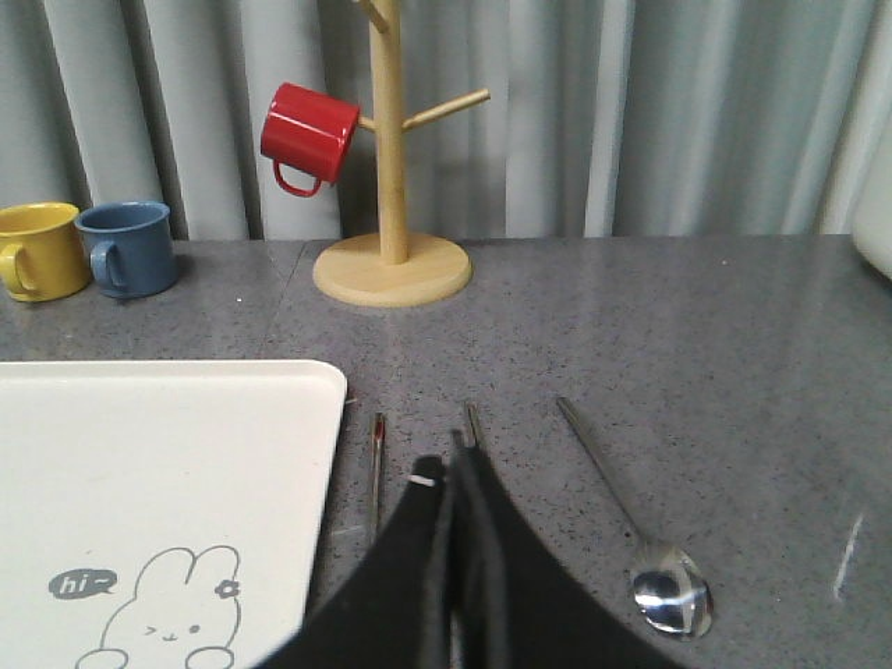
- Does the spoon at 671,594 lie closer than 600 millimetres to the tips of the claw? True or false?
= true
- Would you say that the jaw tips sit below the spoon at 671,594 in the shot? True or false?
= false
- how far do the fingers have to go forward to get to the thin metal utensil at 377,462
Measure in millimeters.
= 257
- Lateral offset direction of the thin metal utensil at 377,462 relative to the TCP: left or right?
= left
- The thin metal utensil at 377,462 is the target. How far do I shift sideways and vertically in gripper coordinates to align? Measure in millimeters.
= left: 44 / down: 154
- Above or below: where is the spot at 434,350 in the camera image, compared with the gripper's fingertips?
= above
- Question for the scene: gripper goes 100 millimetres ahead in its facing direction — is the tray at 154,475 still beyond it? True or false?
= true
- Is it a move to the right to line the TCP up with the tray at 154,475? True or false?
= false
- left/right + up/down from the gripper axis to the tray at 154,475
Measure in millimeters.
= left: 173 / down: 157
